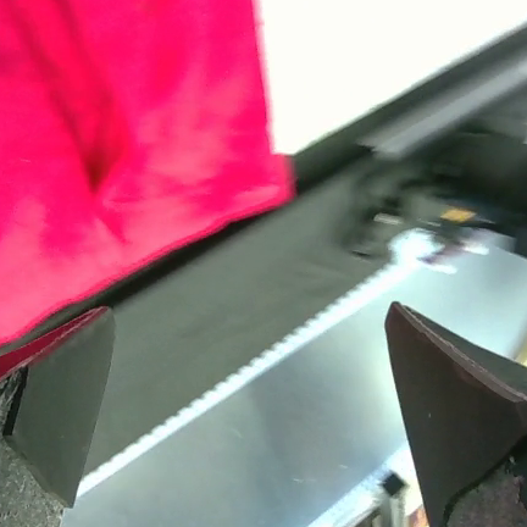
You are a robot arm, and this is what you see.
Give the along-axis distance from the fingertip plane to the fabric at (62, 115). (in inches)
4.1 inches

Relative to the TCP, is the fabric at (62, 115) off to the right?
No

